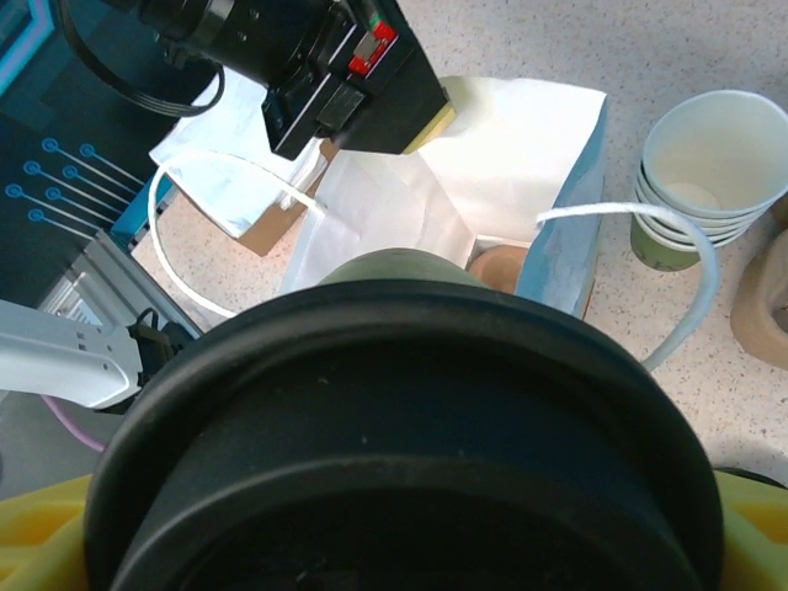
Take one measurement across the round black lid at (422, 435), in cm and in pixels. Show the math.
Real size ≈ 7.9 cm
Opposite edges: (115, 435), (696, 435)
Apparent size = 696 − 115 = 581 px
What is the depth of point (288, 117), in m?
0.192
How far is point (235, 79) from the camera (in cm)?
61.8
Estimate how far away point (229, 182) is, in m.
0.579
